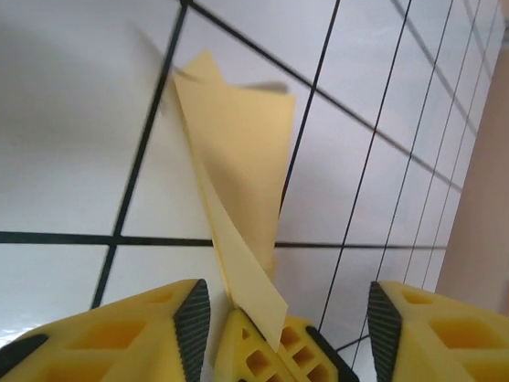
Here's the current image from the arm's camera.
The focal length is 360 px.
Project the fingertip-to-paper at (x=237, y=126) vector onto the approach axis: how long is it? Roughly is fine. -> 101 mm
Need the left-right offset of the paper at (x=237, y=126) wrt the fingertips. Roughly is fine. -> left: 25 mm
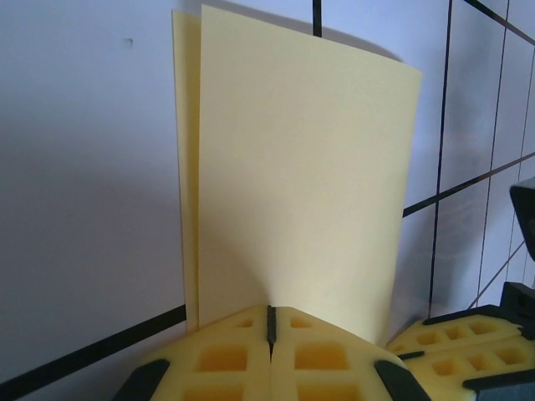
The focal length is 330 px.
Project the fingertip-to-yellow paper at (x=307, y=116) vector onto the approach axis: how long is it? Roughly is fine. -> 20 mm
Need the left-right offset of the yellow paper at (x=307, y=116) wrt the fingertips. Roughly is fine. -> right: 9 mm
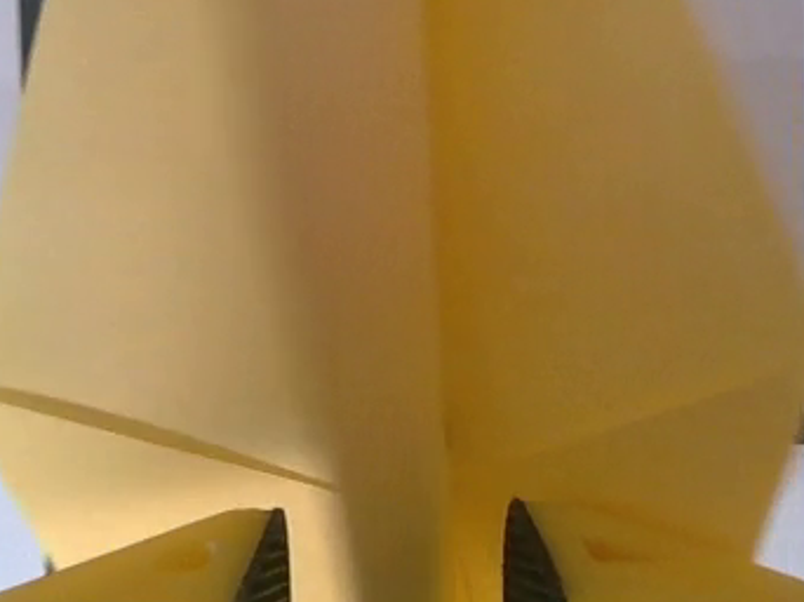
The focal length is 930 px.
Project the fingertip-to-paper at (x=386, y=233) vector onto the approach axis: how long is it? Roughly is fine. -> 33 mm
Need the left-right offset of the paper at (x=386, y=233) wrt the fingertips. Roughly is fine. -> left: 1 mm
